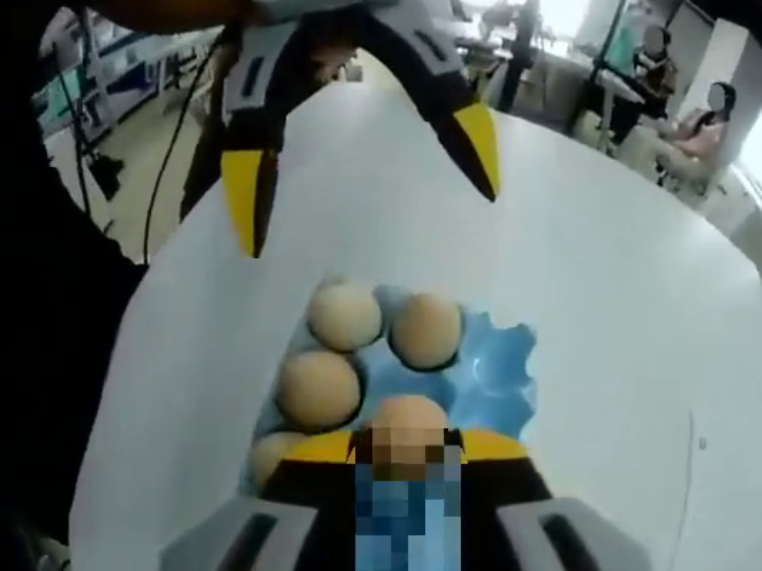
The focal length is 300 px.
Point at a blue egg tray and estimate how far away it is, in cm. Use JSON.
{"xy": [485, 388], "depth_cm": 16.9}
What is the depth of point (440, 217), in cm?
27.3
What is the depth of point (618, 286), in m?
0.257
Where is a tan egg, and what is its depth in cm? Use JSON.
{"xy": [425, 331], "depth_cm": 16.3}
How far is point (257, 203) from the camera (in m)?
0.114
